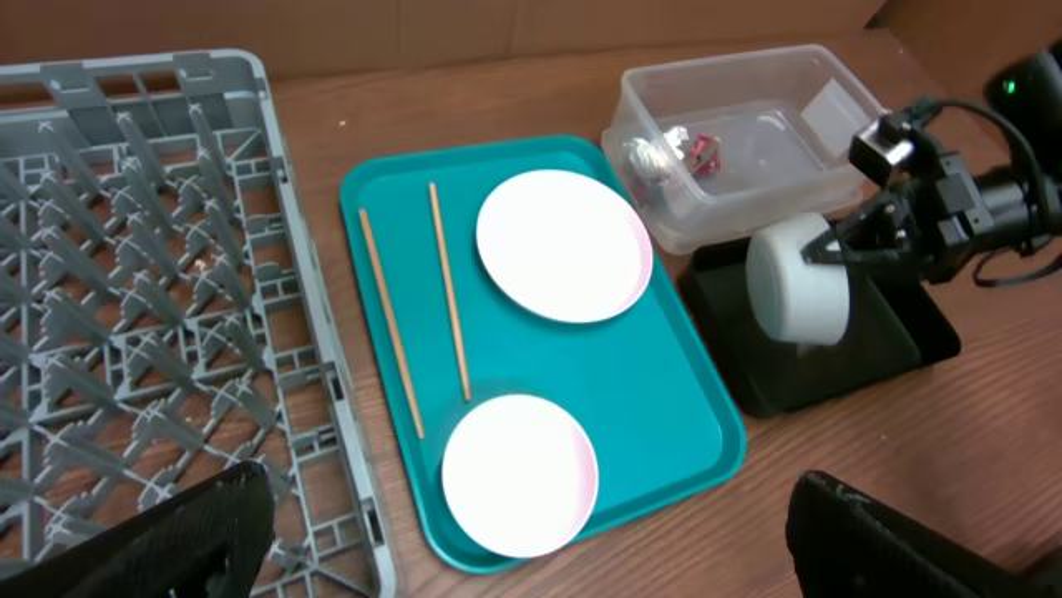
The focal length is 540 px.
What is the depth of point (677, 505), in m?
0.469
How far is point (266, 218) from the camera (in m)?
0.509
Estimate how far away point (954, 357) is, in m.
0.612
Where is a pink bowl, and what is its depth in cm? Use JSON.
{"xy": [518, 474], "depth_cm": 45.0}
